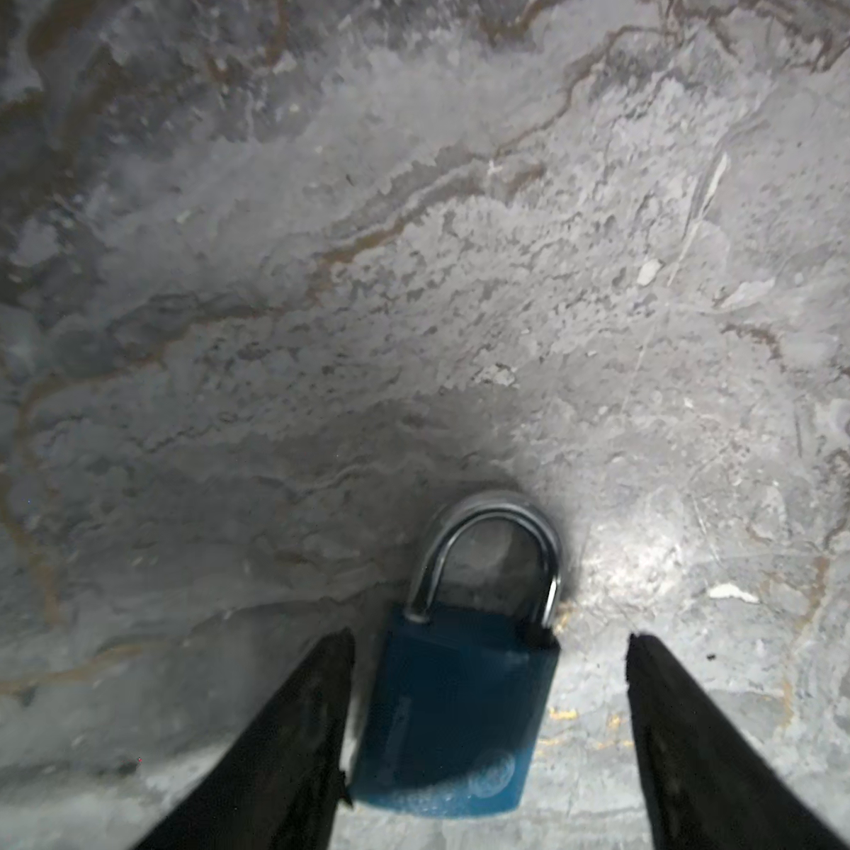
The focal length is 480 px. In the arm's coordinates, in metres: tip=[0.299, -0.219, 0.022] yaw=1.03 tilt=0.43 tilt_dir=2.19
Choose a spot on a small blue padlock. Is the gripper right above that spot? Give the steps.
Small blue padlock: at (450, 722)
Spot straight below the gripper: (488, 672)
Error right in the picture ~ -0.008 m
Error up in the picture ~ -0.008 m
Picture right, in the arm's axes = (cos(yaw), sin(yaw)) = (cos(1.03), sin(1.03)) = (0.515, 0.857)
Picture up, in the arm's axes = (-sin(yaw), cos(yaw)) = (-0.857, 0.515)
Move = error right * picture right + error up * picture up = -0.008 * (0.515, 0.857) + (-0.008) * (-0.857, 0.515) = (0.003, -0.011) m
New position = tip + move = (0.299, -0.219) + (0.003, -0.011) = (0.302, -0.230) m
Length of the move = sqrt(0.003**2 + (-0.011)**2) = 0.011 m
Lined up (within 0.02 m)? 0.011 < 0.02, so yes
